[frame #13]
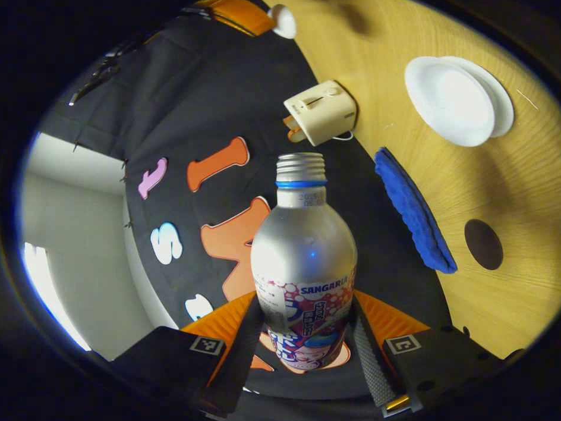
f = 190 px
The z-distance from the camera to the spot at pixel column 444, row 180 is 20.0cm.
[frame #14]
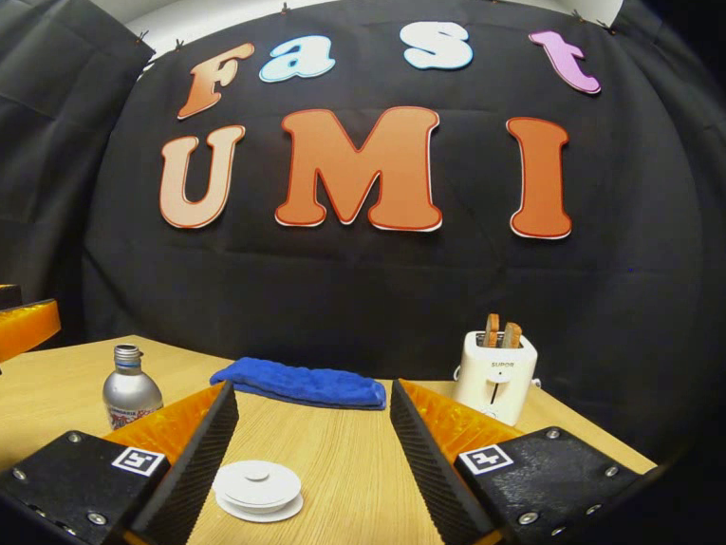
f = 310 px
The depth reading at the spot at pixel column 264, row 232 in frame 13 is 10.1cm.
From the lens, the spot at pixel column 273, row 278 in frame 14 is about 70.1cm away.
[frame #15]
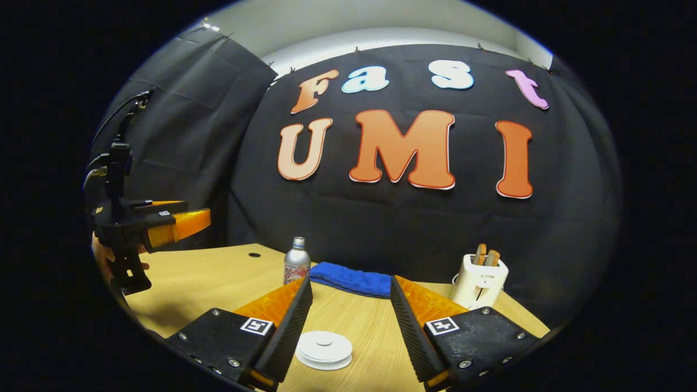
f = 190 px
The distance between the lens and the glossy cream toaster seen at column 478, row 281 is 28.7cm.
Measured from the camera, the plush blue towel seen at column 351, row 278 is 53.9cm away.
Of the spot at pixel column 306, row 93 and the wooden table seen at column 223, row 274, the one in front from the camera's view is the wooden table seen at column 223, row 274.
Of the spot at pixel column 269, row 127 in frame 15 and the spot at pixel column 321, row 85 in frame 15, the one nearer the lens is the spot at pixel column 321, row 85 in frame 15.
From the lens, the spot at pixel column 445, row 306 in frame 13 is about 32.2cm away.
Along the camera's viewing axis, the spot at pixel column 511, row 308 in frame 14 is 60.3cm out.
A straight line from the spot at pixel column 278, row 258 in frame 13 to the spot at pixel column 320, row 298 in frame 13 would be 3.3cm long.
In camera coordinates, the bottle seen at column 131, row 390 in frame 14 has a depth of 20.0cm.
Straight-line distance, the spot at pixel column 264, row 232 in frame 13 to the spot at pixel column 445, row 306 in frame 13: 60.6cm.
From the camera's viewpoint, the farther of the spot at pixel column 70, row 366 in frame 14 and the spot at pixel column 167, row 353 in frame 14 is the spot at pixel column 167, row 353 in frame 14.
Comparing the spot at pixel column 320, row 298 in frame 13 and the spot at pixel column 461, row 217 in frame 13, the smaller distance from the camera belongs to the spot at pixel column 320, row 298 in frame 13.
